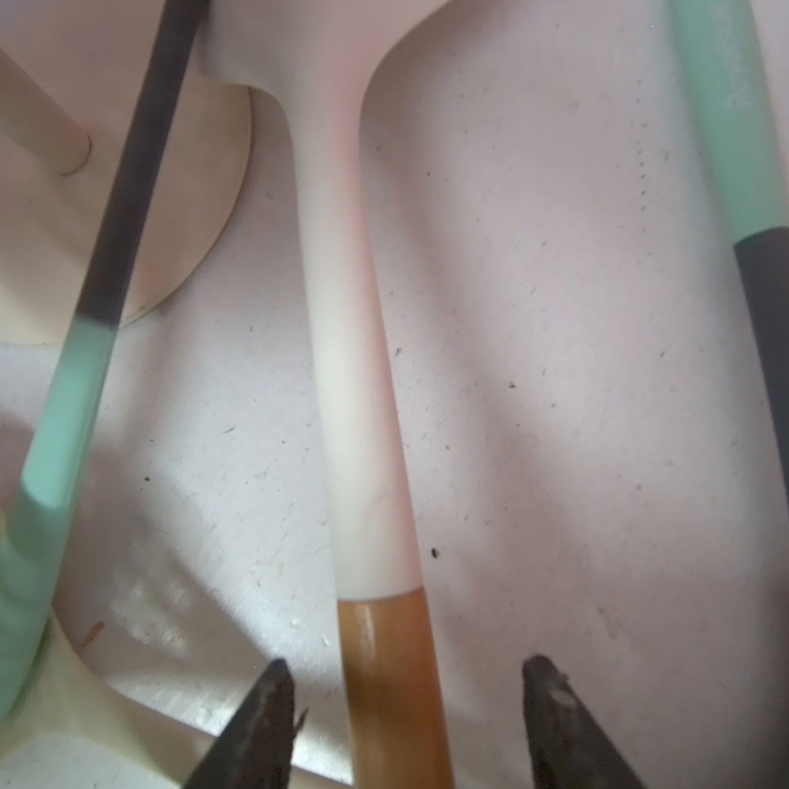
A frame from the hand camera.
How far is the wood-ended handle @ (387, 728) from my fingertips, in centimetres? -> 0.9
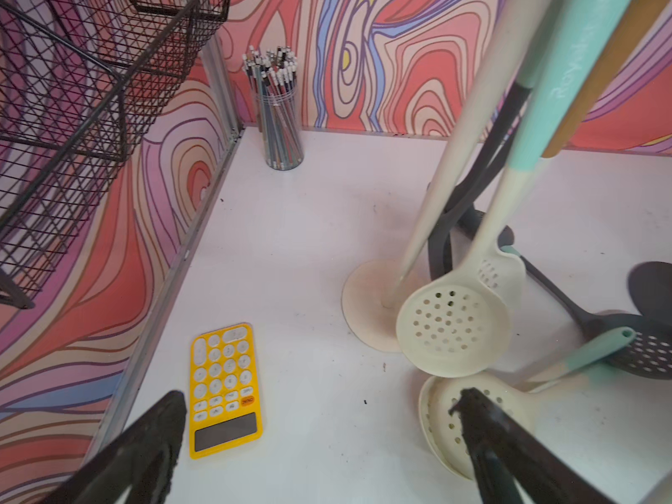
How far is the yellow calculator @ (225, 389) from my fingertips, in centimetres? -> 31.7
